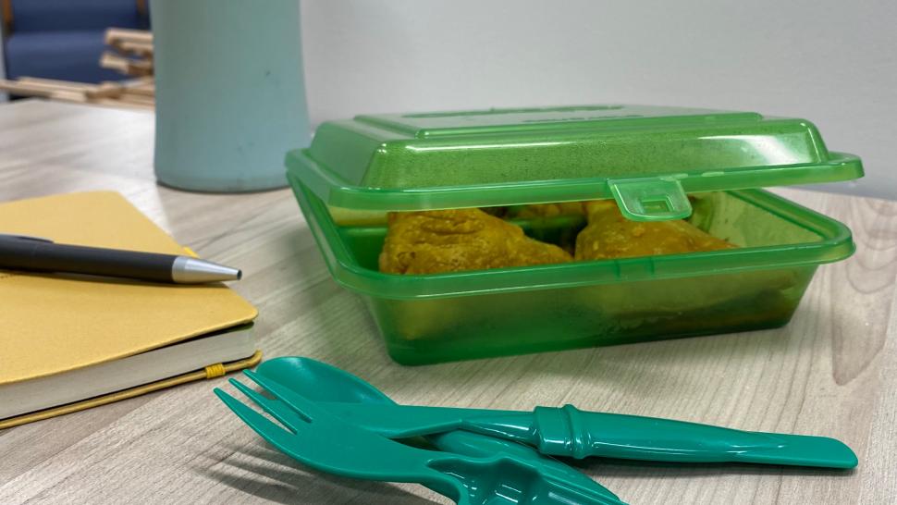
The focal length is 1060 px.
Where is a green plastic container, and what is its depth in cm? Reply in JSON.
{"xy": [559, 175], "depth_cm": 43.4}
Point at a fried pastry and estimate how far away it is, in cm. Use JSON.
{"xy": [459, 242], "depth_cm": 45.8}
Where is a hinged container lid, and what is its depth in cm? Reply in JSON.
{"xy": [559, 156], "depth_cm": 43.6}
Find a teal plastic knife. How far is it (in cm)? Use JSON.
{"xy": [603, 436], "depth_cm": 36.9}
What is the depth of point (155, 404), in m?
0.41
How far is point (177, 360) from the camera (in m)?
0.42
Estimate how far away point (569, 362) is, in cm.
45.0
